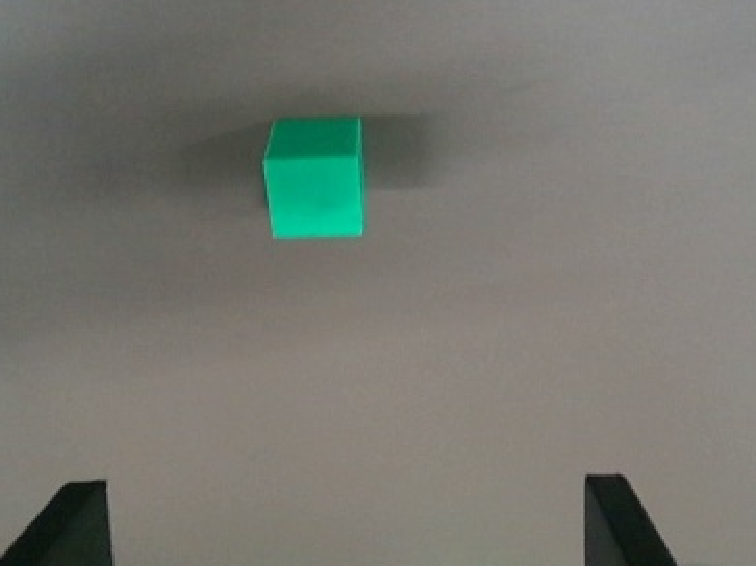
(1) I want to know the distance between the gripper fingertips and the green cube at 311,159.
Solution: 0.156 m
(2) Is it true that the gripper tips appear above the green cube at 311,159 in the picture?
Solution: no
